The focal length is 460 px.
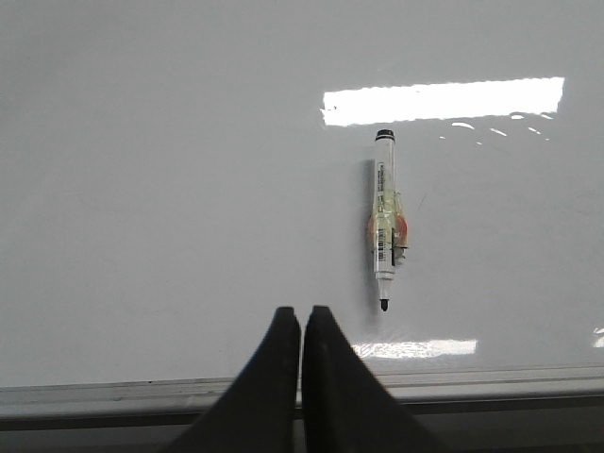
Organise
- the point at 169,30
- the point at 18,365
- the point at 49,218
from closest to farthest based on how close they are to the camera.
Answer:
the point at 18,365
the point at 49,218
the point at 169,30

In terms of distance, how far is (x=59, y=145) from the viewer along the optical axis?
37.2 cm

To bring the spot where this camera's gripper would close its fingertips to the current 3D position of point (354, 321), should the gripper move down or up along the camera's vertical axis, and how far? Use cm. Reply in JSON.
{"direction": "down", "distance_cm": 4.8}

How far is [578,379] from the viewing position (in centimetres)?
32.4

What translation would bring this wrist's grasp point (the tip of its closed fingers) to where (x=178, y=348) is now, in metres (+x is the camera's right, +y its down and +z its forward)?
(-0.085, 0.064, 0.205)

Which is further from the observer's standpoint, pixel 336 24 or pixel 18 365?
pixel 336 24

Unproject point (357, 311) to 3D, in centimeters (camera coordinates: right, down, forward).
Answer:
(3.9, 7.5, 33.5)

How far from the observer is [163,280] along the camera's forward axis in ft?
1.105

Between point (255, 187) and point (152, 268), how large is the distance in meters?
0.097

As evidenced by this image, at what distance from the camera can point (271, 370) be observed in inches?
3.27

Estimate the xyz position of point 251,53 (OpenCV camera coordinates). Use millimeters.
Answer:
(-45, -135, 409)

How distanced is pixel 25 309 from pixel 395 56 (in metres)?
0.352

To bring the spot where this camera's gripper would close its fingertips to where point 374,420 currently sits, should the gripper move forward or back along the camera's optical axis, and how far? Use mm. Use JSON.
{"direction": "back", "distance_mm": 47}

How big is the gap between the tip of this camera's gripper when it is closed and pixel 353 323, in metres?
0.224

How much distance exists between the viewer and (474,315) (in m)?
0.337

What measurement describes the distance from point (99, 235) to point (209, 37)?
0.196 meters

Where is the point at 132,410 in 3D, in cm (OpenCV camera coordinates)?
(-11.0, 13.1, 30.4)

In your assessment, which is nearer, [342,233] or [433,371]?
[433,371]

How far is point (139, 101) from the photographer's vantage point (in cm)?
38.9

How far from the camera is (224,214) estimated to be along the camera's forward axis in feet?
1.171

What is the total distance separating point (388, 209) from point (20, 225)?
272 mm

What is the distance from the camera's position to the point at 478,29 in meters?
0.423

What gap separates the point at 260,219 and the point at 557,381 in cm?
23.7

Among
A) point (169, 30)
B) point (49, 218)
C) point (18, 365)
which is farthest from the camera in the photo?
point (169, 30)

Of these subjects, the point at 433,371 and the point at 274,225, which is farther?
the point at 274,225

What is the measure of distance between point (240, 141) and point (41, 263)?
0.171 metres

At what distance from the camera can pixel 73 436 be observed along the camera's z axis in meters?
0.308
